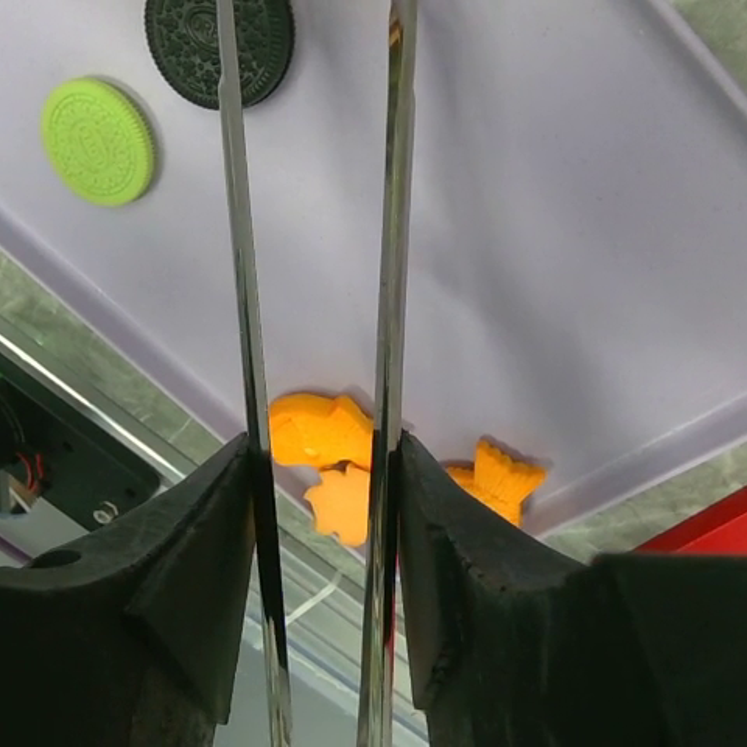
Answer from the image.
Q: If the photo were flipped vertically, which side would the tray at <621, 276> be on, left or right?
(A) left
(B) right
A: (B)
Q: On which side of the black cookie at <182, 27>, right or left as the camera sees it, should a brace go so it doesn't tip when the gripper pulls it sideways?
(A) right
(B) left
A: (A)
